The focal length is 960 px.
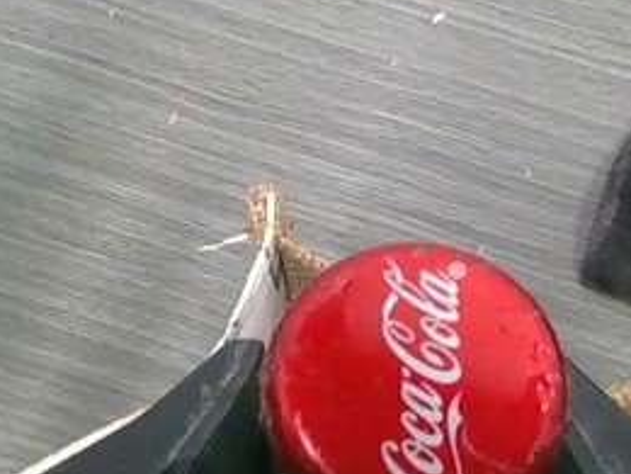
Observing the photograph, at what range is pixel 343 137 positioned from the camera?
0.36 meters

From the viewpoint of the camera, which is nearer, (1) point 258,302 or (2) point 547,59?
(1) point 258,302

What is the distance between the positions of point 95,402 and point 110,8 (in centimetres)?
15.9

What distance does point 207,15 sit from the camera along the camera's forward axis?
1.274 ft

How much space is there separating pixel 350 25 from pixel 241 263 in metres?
0.11

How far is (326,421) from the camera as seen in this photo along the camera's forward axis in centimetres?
10.7

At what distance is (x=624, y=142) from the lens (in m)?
0.35

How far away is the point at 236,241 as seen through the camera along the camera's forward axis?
35.2 centimetres

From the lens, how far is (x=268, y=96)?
1.225ft

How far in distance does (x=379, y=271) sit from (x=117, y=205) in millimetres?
254

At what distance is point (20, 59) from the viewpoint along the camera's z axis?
0.39 metres

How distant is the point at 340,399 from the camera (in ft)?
0.35

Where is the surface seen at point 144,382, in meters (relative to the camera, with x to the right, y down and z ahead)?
(-0.058, 0.050, 0.334)

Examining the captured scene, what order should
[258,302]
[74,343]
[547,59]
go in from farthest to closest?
1. [547,59]
2. [74,343]
3. [258,302]

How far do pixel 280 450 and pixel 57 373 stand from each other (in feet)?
0.80

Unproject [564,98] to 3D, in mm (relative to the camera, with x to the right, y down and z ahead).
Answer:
(97, -54, 365)

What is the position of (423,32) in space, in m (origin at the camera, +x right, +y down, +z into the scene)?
(0.044, -0.081, 0.380)

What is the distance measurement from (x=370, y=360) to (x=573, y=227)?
25.2 cm

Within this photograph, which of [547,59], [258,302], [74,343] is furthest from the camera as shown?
[547,59]

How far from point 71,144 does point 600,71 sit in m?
0.21

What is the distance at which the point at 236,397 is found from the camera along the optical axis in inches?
4.87
